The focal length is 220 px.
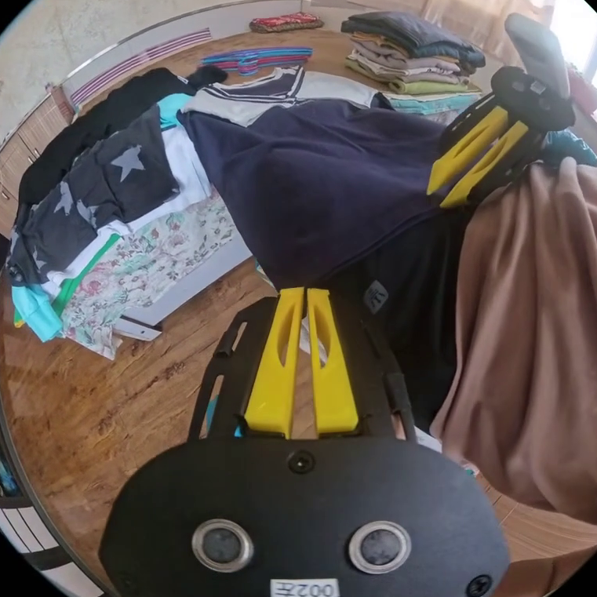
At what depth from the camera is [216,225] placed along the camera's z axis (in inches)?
23.22

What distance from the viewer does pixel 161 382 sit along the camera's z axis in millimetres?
834

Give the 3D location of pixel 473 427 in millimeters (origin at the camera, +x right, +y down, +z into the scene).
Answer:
(151, 116, 136)

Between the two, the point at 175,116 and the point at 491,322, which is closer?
the point at 491,322

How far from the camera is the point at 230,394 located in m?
0.070

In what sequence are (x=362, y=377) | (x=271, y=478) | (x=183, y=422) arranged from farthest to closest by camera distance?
(x=183, y=422) → (x=362, y=377) → (x=271, y=478)

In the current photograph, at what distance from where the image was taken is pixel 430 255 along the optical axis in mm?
180

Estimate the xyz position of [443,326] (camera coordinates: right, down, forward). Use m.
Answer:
(0.124, 0.025, 0.163)

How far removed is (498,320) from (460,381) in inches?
2.29

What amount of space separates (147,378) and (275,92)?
1202 millimetres

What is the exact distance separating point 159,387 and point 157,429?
194 mm

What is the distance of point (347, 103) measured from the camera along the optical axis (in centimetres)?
43.0

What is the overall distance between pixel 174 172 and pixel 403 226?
1.366 feet

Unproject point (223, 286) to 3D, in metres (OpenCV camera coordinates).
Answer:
(-0.334, -0.051, 0.959)

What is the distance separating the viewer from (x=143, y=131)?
0.314 m

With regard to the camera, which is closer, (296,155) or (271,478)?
(271,478)

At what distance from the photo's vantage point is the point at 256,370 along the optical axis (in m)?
0.078

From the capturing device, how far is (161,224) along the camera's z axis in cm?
44.9

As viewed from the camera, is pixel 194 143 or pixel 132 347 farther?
pixel 132 347

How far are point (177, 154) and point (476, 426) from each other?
58.4cm

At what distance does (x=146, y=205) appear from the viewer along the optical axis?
1.200 ft

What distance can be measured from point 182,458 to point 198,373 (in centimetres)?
93.1

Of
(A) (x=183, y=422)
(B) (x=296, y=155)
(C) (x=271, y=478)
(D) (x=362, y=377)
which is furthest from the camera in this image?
(A) (x=183, y=422)
